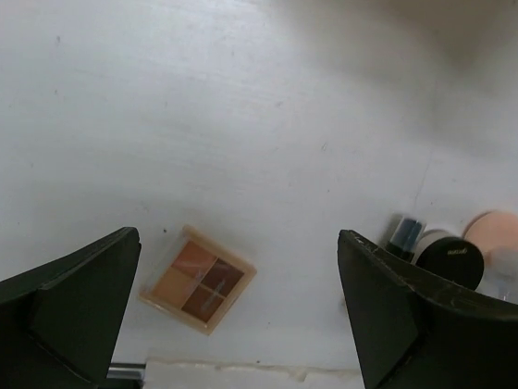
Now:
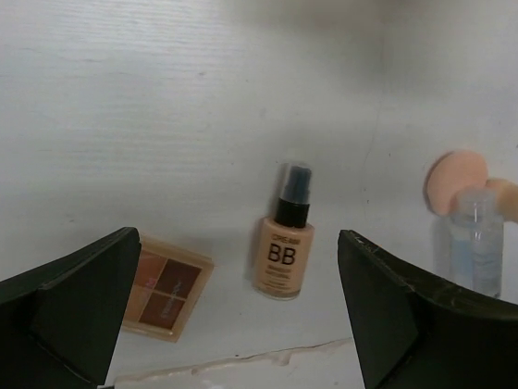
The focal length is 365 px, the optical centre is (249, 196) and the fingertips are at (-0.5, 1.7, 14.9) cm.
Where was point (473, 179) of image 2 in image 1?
[509, 240]
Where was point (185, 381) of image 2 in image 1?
[208, 375]
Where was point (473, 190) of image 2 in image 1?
[507, 250]
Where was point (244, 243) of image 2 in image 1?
[287, 257]
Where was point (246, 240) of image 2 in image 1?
[289, 254]
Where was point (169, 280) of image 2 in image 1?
[215, 277]
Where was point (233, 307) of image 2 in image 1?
[264, 315]
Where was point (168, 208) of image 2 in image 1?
[227, 214]
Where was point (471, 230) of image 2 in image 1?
[501, 288]
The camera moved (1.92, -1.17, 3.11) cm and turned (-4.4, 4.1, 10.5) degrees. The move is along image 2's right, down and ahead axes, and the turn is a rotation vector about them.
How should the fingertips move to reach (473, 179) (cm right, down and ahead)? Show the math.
In image 1: (509, 240)
Lens distortion: small, but the shift is too small to rely on once the turn is undone
Depth ~ 31.0 cm
Right of the camera ~ 19.3 cm
Down from the camera ~ -1.5 cm
From the fingertips = (right, down, depth) - fingertips = (19.3, -1.5, 31.0) - (-0.5, 1.7, 14.9) = (19.8, -3.2, 16.1) cm
If I closed now, would that point be between the fingertips? no
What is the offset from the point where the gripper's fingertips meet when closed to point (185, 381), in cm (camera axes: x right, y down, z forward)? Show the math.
In image 1: (208, 375)
Lens distortion: small
Corrected for the turn = (208, 375) rotated by (4.4, -4.1, -10.5) degrees = (213, 349)
Disparity in y = 349 - 381 = -32 px
Pixels from centre = 349 - 196 = 153 px
Depth = (focal length * move down - pixels from centre * move ahead) / disparity = (365 * (-1.17) - 153 * 3.11) / (-32) = (-427.05 - 475.83) / (-32) = -902.88 / (-32) = 28.2 cm
Right of the camera = (x - centre x) * depth / focal length = (185 - 249) * 28.2 / 365 = -4.9 cm
Down from the camera = (y - centre y) * depth / focal length = (381 - 196) * 28.2 / 365 = 14.3 cm
From the fingertips = (right, down, depth) - fingertips = (-4.9, 14.3, 28.2) - (-0.5, 1.7, 14.9) = (-4.4, 12.6, 13.3) cm
If I closed now, would that point be between the fingertips? no
